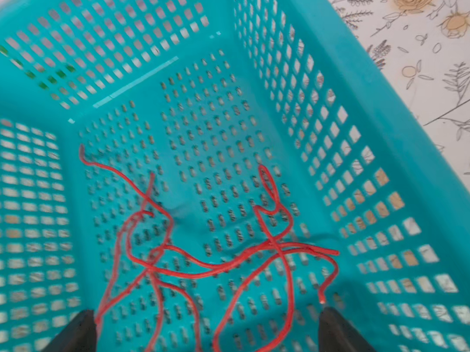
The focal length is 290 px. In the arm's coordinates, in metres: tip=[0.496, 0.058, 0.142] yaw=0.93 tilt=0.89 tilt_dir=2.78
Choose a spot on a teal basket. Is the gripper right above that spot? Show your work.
Teal basket: at (179, 54)
Spot straight below the gripper: (262, 303)
Offset right in the image ≈ -0.061 m
Offset up in the image ≈ 0.204 m
Image right, in the arm's axes = (cos(yaw), sin(yaw)) = (cos(0.93), sin(0.93)) = (0.598, 0.802)
Image up, in the arm's axes = (-sin(yaw), cos(yaw)) = (-0.802, 0.598)
Move = offset right * image right + offset up * image up = -0.061 * (0.598, 0.802) + 0.204 * (-0.802, 0.598) = (-0.200, 0.073) m
Goal = tip + move = (0.496, 0.058) + (-0.200, 0.073) = (0.296, 0.131) m
Distance to move = sqrt((-0.200)^2 + 0.073^2) = 0.213 m
Lined up (within 0.02 m)? 0.213 >= 0.02, so no
